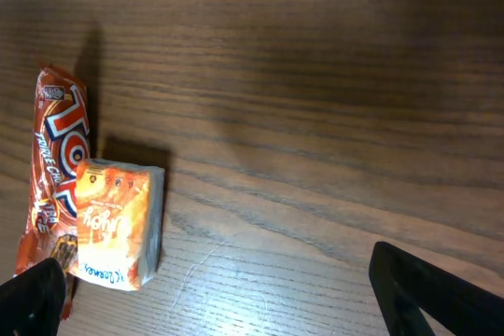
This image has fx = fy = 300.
[request] Point to a packet, then give the depth in cm. It may not be in the frame, in which case answer skip.
[reply] x=115, y=224, 17 cm
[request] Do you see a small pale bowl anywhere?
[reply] no
